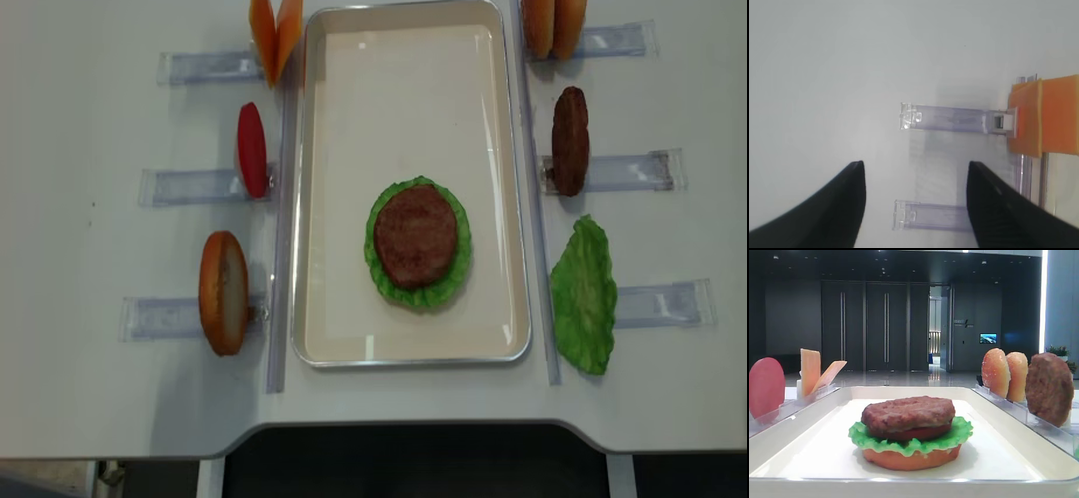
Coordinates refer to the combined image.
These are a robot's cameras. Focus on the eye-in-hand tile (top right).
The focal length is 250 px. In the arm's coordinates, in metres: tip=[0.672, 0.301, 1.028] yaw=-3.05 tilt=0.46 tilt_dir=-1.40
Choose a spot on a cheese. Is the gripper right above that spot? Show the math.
Cheese: at (1054, 116)
Going straight down, the gripper lands at: (919, 145)
Offset right in the picture ≈ 0.159 m
Offset up in the picture ≈ 0.037 m
Picture right, in the arm's axes = (cos(yaw), sin(yaw)) = (cos(-3.05), sin(-3.05)) = (-0.996, -0.091)
Picture up, in the arm's axes = (-sin(yaw), cos(yaw)) = (0.091, -0.996)
Move = offset right · picture right + offset up · picture up = 0.159 · (-0.996, -0.091) + 0.037 · (0.091, -0.996) = (-0.155, -0.051) m
New position = tip + move = (0.672, 0.301) + (-0.155, -0.051) = (0.517, 0.250) m
Length of the move = √((-0.155)² + (-0.051)²) = 0.163 m
Lined up (within 0.02 m)? 0.163 ≥ 0.02, so no
